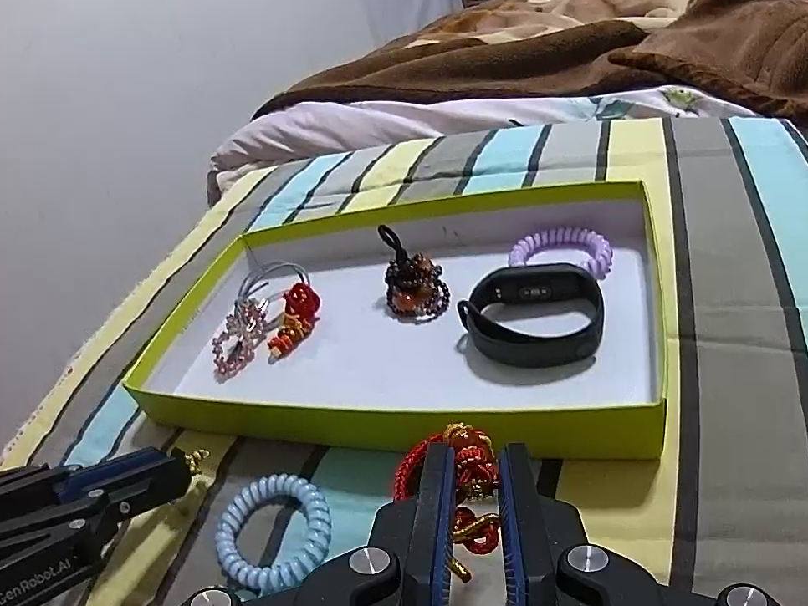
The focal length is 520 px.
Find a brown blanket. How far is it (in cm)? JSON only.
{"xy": [760, 39], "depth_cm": 49.5}
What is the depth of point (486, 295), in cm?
24.9
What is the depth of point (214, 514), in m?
0.207
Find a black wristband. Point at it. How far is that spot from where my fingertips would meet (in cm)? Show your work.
Where the fingertips would meet: at (475, 473), depth ≈ 12.9 cm
Black wristband: at (533, 285), depth ≈ 24.5 cm
Forward = object depth - fingertip depth = 24.5 - 12.9 = 11.6 cm
Right of the fingertips ≈ 2.8 cm
Down from the fingertips ≈ -5.9 cm
Straight-line distance = sqrt(forward^2 + right^2 + down^2) = sqrt(11.6^2 + 2.8^2 + (-5.9)^2) = 13.3 cm
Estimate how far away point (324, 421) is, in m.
0.202
